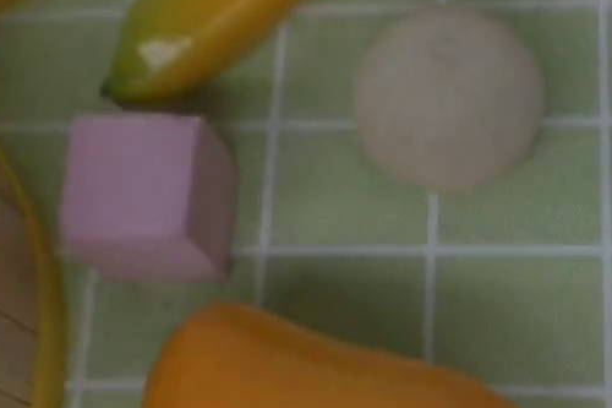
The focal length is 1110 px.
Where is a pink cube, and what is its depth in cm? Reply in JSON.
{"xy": [148, 170], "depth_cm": 28.7}
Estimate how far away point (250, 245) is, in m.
0.316
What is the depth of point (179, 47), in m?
0.318
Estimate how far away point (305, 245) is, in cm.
31.4
